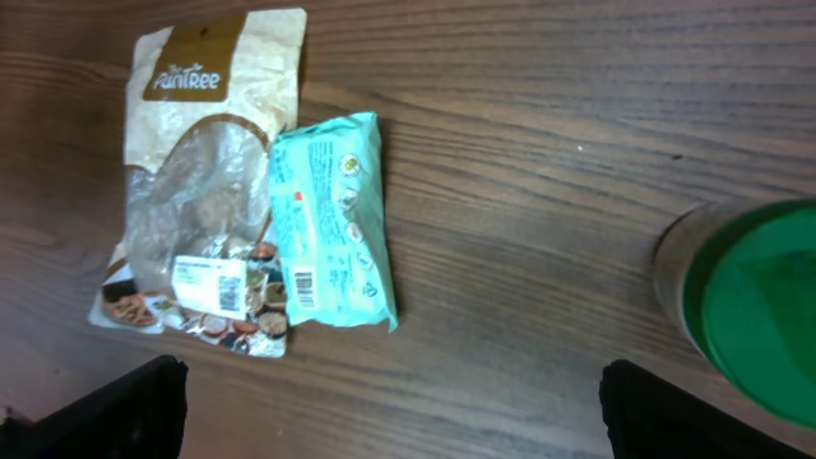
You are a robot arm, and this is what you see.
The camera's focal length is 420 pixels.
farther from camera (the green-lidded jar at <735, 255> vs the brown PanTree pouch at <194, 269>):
The brown PanTree pouch
